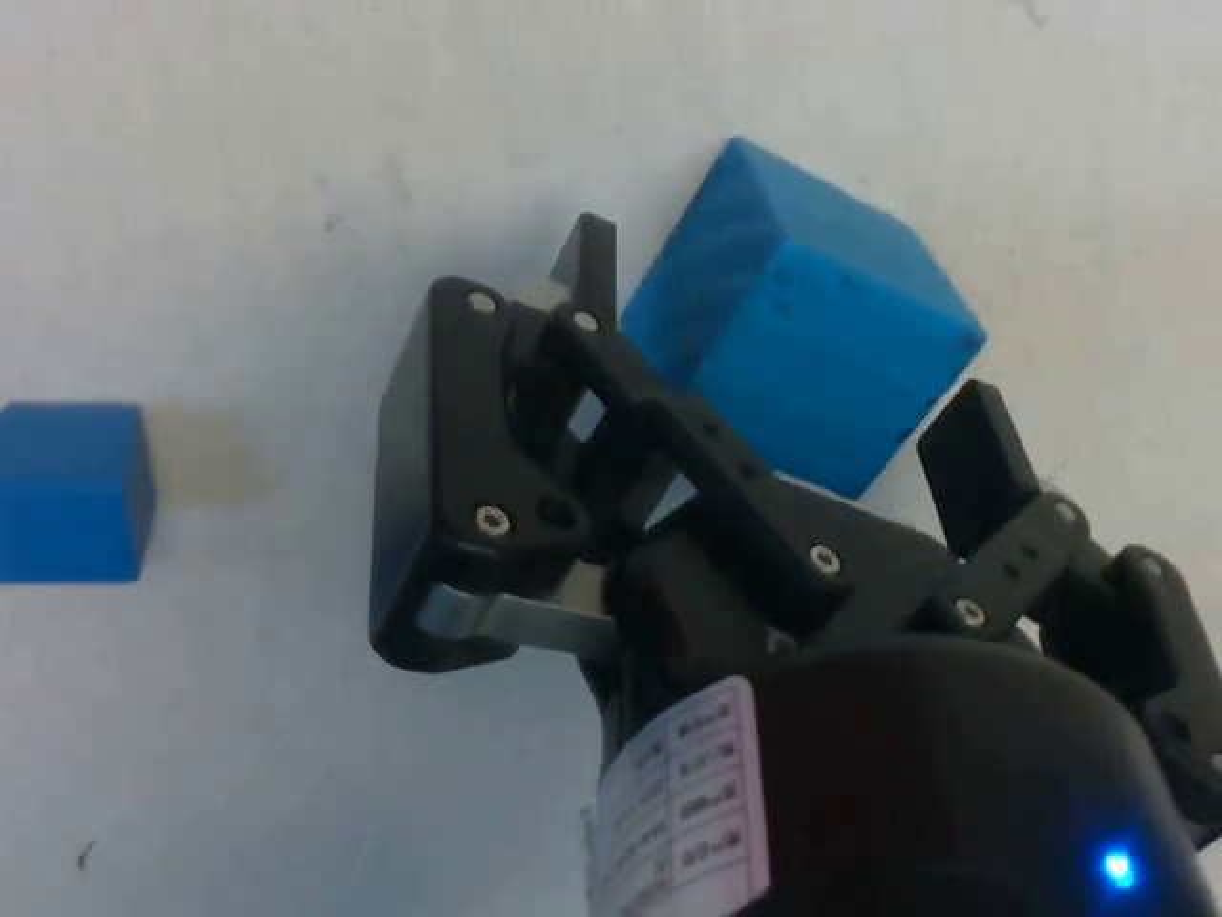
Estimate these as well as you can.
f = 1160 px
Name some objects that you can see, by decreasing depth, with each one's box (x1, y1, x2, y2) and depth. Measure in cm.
- blue cube: [0, 403, 155, 583]; 24.2 cm
- blue cube: [622, 138, 985, 497]; 21.2 cm

